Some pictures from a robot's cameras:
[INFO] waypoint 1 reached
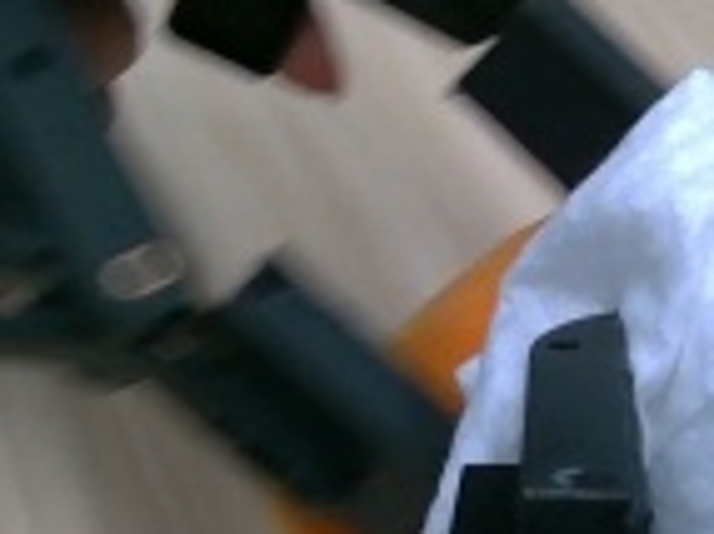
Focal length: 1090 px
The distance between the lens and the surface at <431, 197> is 10.4 inches.
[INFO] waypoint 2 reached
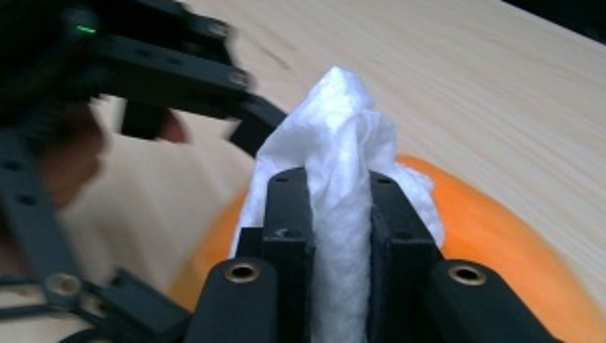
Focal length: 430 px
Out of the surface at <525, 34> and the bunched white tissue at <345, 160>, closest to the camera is the bunched white tissue at <345, 160>.
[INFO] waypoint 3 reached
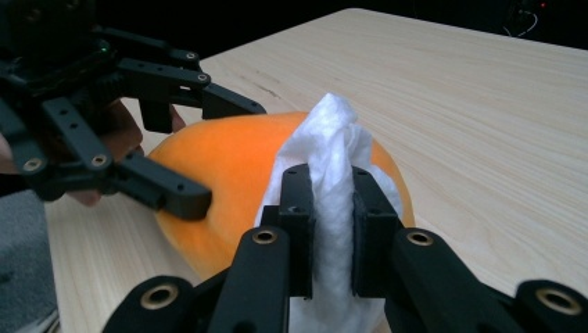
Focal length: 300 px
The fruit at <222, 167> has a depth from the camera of 4.5 inches.
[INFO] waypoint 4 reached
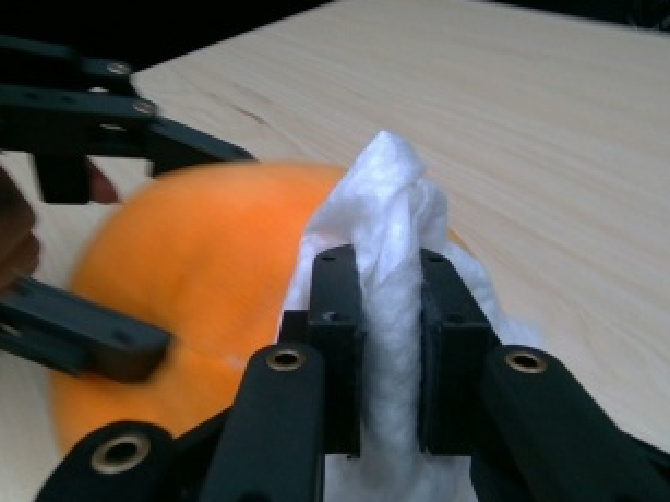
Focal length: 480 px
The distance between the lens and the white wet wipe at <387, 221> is 3.6 inches.
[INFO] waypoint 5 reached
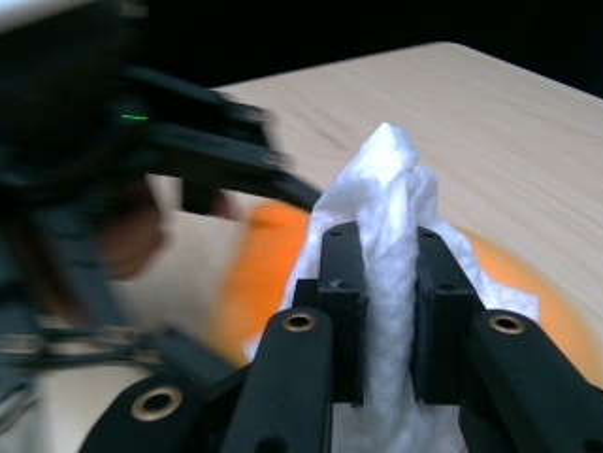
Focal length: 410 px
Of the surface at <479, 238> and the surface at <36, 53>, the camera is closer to the surface at <36, 53>.
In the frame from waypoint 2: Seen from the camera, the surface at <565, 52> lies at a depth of 17.7 inches.
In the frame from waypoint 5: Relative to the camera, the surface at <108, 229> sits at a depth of 6.8 inches.
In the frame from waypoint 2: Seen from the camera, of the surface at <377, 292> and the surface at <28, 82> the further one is the surface at <28, 82>.
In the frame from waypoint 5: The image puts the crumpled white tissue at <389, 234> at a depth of 3.5 inches.
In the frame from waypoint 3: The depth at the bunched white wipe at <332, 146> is 3.6 inches.
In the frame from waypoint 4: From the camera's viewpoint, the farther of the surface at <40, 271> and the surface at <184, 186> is the surface at <40, 271>.
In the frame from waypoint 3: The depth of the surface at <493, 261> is 7.3 inches.
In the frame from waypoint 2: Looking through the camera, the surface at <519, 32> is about 18.8 inches away.
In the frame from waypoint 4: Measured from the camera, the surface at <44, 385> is 8.2 inches away.
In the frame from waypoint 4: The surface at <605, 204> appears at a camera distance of 10.4 inches.
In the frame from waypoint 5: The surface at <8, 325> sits 4.5 inches from the camera.
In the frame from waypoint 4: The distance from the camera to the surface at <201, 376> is 3.7 inches.
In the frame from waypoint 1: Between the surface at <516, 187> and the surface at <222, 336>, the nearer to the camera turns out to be the surface at <222, 336>.
